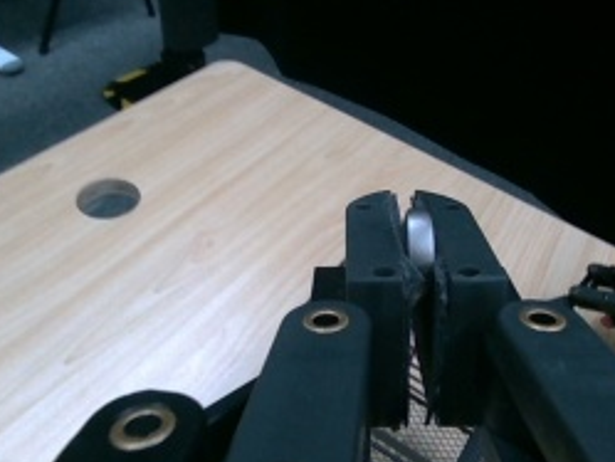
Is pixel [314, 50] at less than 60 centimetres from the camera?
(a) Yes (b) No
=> b
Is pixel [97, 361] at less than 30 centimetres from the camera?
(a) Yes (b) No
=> b
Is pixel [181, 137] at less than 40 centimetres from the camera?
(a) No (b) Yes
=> a
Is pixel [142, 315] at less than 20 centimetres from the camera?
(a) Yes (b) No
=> b
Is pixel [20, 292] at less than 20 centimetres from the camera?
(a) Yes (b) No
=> b
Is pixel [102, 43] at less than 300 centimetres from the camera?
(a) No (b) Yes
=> b
